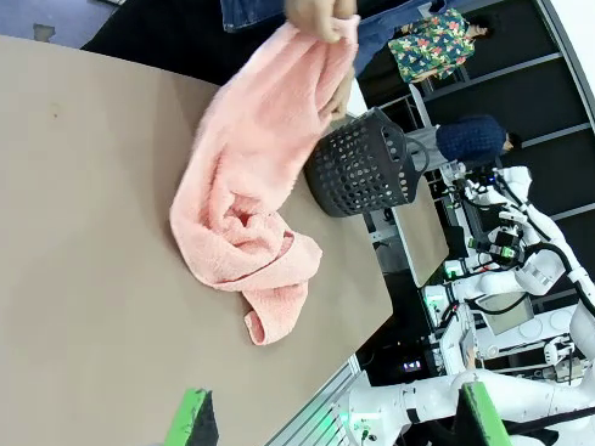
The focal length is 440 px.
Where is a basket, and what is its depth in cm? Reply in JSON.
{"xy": [359, 170], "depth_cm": 92.3}
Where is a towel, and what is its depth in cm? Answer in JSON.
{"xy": [262, 126], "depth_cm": 64.4}
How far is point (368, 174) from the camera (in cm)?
92.0
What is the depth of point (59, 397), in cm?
34.8
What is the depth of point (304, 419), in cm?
97.1
